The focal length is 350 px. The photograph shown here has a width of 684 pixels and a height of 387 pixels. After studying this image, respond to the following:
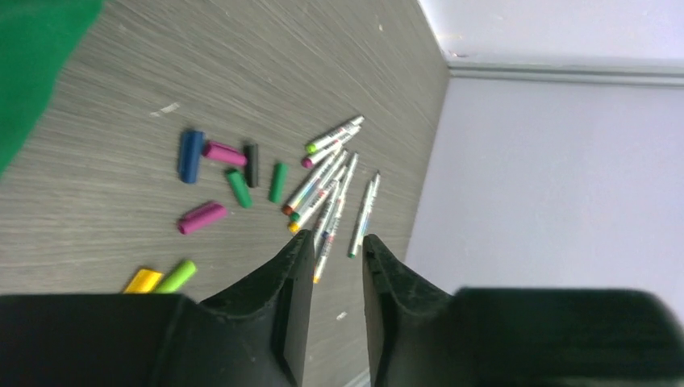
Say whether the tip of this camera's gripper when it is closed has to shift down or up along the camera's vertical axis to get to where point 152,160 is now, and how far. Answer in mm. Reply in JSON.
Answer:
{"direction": "up", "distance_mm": 43}

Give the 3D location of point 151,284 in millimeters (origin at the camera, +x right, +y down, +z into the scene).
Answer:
(-144, 67, 260)

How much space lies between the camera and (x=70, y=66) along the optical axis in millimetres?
197

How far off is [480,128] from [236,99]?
655 millimetres

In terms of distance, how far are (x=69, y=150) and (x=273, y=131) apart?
0.585 feet

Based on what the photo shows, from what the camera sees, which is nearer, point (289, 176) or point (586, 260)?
point (289, 176)

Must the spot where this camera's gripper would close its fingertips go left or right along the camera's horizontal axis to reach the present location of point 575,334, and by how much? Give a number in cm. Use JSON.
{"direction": "right", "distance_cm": 2.4}

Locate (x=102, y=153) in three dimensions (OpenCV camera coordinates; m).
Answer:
(-0.154, -0.027, 0.222)

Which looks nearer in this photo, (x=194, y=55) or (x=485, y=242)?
(x=194, y=55)

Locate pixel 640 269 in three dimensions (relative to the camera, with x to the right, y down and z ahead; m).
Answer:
(0.563, 0.139, 0.649)

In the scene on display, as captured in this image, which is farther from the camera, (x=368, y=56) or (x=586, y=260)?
(x=586, y=260)

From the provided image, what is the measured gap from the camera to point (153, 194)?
0.257m

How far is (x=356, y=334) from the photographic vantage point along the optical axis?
26.08 inches

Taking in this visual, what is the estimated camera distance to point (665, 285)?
631 mm

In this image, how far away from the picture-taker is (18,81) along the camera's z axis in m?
0.172

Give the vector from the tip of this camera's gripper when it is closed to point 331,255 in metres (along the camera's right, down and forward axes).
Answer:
(-0.014, 0.070, 0.364)

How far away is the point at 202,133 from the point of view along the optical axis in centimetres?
27.0

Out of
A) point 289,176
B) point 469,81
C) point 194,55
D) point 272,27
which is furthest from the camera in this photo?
point 469,81

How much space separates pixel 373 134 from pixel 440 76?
32.7cm

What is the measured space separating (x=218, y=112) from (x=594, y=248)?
743 millimetres

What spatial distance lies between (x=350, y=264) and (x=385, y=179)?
6.56 inches

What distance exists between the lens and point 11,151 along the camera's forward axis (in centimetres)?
18.0

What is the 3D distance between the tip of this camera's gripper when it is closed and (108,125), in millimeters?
175

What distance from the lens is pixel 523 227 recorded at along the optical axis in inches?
29.32

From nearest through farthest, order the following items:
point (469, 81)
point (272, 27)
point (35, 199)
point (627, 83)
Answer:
point (35, 199) < point (272, 27) < point (627, 83) < point (469, 81)

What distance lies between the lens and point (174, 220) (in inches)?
10.89

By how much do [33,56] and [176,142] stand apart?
0.099m
